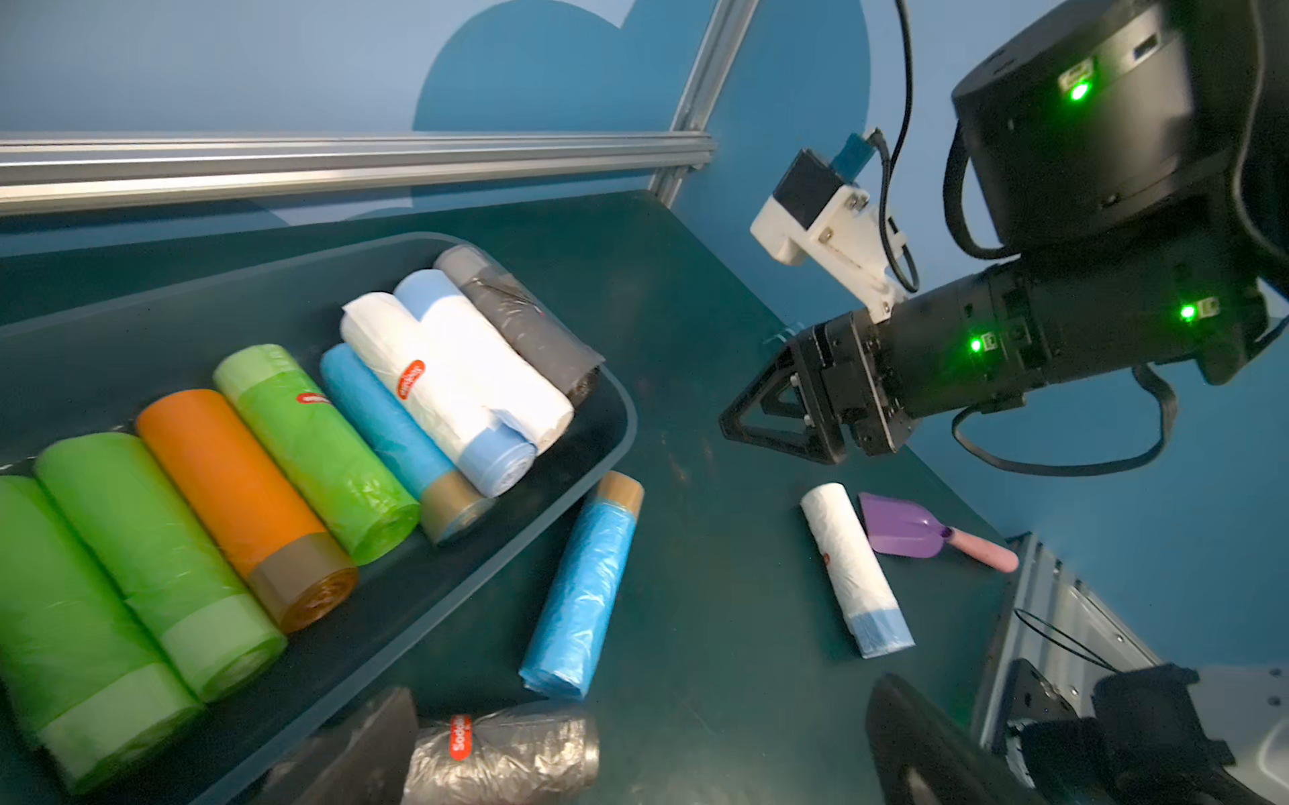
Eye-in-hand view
### Scanning the image like a line of Arabic text, which would you come to first, the grey roll at (544, 342) or the orange roll at (293, 563)?
A. the orange roll
B. the grey roll
B

### From the camera's view, to catch the grey roll at (544, 342) before it topples sideways into the orange roll at (293, 563), put the support on its left or right side?
A. right
B. left
B

### Suppose a haze effect is added that grows stronger toward the top of the picture; which of the grey roll at (544, 342) or the blue roll at (454, 504) looks hazier?
A. the blue roll
B. the grey roll
B

